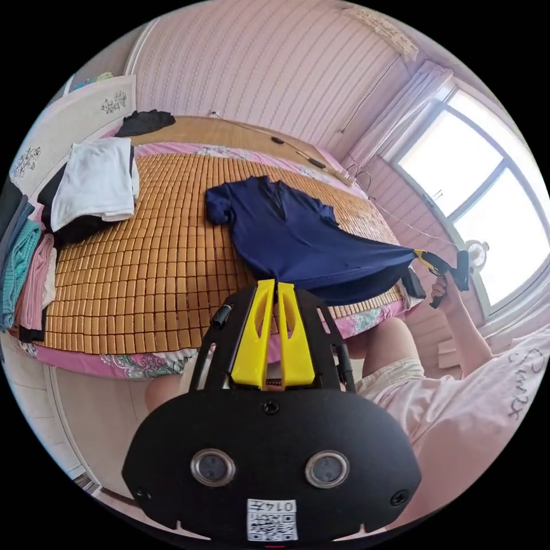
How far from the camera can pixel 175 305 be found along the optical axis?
290mm

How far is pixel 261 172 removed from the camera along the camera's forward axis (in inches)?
25.92

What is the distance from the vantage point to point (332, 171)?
44.28 inches

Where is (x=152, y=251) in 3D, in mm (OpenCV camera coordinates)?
(-293, -70, 309)

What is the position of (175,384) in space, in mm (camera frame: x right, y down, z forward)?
(-186, 189, 223)

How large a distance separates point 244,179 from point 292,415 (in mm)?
656

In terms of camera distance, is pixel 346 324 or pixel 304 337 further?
pixel 346 324

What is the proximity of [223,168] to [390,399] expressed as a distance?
0.951 m

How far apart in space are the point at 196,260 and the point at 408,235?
1840mm

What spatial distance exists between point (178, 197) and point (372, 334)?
0.824 m

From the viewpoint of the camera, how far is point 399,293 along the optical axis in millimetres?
643

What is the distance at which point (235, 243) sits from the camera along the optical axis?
0.390m

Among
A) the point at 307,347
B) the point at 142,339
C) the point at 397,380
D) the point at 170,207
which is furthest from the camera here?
the point at 170,207

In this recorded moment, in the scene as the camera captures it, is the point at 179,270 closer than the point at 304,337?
No

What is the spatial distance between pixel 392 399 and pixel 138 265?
63.6 cm

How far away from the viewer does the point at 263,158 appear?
758 millimetres

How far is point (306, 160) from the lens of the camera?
1017 millimetres

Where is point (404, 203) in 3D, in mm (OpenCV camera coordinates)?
(1334, -813, 1267)

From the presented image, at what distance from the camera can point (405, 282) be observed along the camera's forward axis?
63.8cm

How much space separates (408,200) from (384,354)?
1.695m

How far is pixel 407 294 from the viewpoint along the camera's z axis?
0.628 meters

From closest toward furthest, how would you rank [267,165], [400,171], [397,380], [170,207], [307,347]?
[307,347], [397,380], [170,207], [267,165], [400,171]

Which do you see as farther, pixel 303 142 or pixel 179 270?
pixel 303 142
